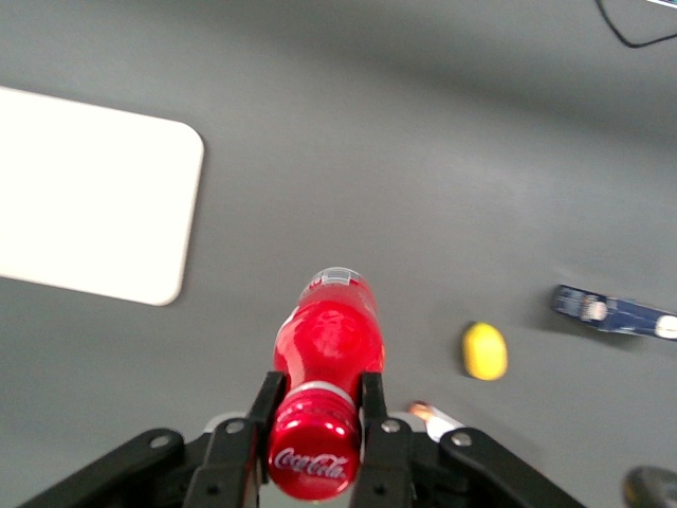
The spot at x=633, y=133: less than 300 mm from camera? Answer in JSON. Answer: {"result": false}
What's the camera depth reading for the tray at x=95, y=206 (mm)? Answer in JSON. Answer: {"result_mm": 569}
What's the spatial distance between the tray at x=95, y=206 and the spot at x=633, y=133 (mm)? Answer in JSON. Answer: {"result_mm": 770}
How much distance separates the camera from the spot at x=500, y=266 (mm)? Answer in JSON. Answer: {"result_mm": 582}
depth of the spot at x=517, y=189
(in mm) Answer in JSON. Answer: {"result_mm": 578}
